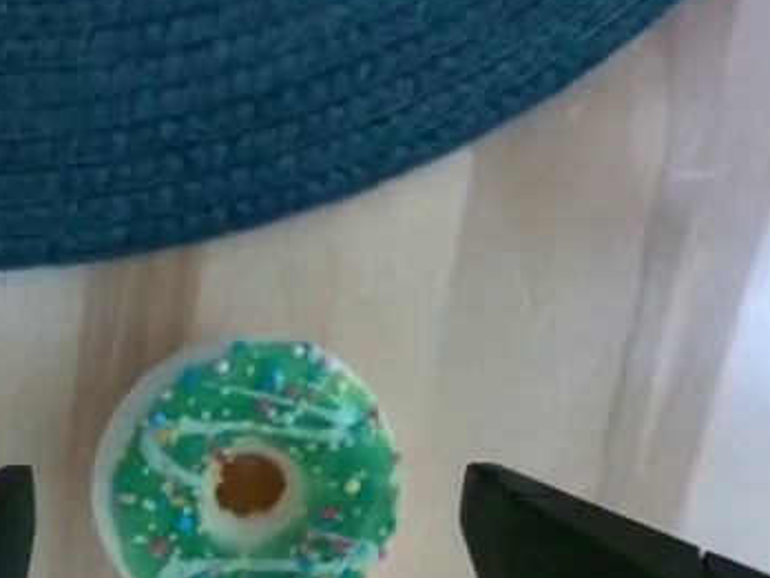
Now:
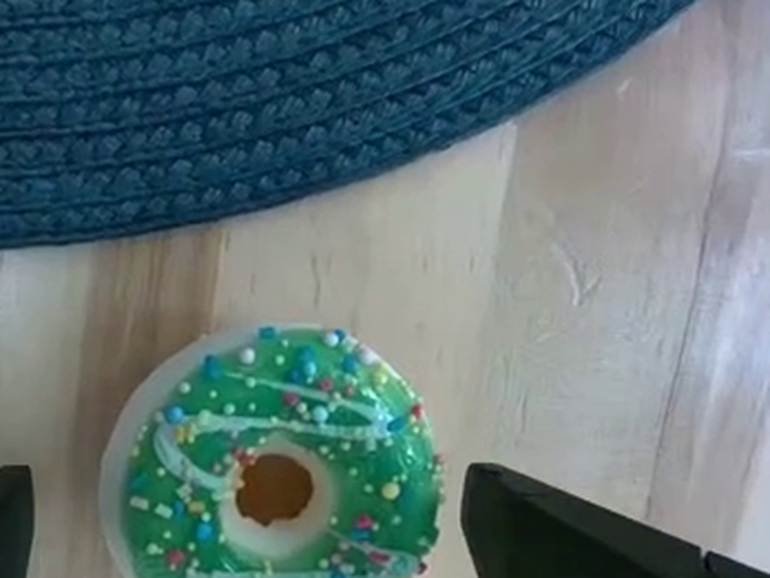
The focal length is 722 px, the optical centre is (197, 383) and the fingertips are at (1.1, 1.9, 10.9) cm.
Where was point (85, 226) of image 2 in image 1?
[78, 249]
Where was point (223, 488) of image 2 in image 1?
[202, 484]
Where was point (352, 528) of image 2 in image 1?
[319, 519]
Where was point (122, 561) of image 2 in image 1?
[112, 549]
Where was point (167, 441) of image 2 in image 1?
[151, 443]
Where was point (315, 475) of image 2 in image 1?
[287, 471]
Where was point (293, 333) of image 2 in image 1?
[263, 346]
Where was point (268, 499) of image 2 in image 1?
[244, 493]
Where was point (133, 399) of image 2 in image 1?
[122, 405]
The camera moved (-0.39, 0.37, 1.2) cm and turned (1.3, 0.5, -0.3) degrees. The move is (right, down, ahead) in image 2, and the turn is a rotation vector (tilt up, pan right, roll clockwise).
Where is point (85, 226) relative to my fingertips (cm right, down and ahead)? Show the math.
In image 1: (78, 249)
Lens distortion: small
Corrected for the turn = (78, 249) rotated by (-1.3, -0.5, 0.3) degrees = (73, 265)
Shift in y = 265 − 226 = 39 px
Pixels from centre = 265 − 383 = -118 px
Depth = (focal length × move down − pixels from centre × move ahead) / shift = (722 × 0.37 − (-118) × 1.2) / 39 = (267.14 − (-141.6)) / 39 = 408.74 / 39 = 10.5 cm
Right of the camera = (x − centre x) × depth / focal length = (85 − 197) × 10.5 / 722 = -1.6 cm
Down from the camera = (y − centre y) × depth / focal length = (226 − 383) × 10.5 / 722 = -2.3 cm
From the fingertips = (right, down, depth) − fingertips = (-1.6, -2.3, 10.5) − (1.1, 1.9, 10.9) = (-2.7, -4.2, -0.4) cm
If I closed now, would that point be between the fingertips? no
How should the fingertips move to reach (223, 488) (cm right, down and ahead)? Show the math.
In image 1: (202, 484)
Lens distortion: small
Corrected for the turn = (202, 484) rotated by (-1.3, -0.5, 0.3) degrees = (195, 501)
Shift in x = 195 − 223 = -28 px
Pixels from centre = 195 − 197 = -2 px
Depth = (focal length × move right − pixels from centre × move ahead) / shift = (722 × (-0.39) − (-2) × 1.2) / (-28) = (-281.58 − (-2.4)) / (-28) = -279.18 / (-28) = 10.0 cm
Right of the camera = (x − centre x) × depth / focal length = (223 − 197) × 10.0 / 722 = 0.4 cm
Down from the camera = (y − centre y) × depth / focal length = (488 − 383) × 10.0 / 722 = 1.5 cm
From the fingertips = (right, down, depth) − fingertips = (0.4, 1.5, 10.0) − (1.1, 1.9, 10.9) = (-0.7, -0.4, -0.9) cm
If I closed now, would that point be between the fingertips? yes
